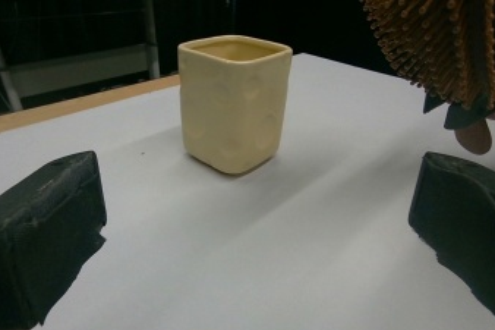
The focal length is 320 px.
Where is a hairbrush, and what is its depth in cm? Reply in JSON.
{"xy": [457, 43], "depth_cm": 15.4}
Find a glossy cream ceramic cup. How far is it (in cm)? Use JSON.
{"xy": [233, 66], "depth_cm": 24.0}
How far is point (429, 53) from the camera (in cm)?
16.5
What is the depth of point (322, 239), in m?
0.241
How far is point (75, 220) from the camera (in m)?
0.074
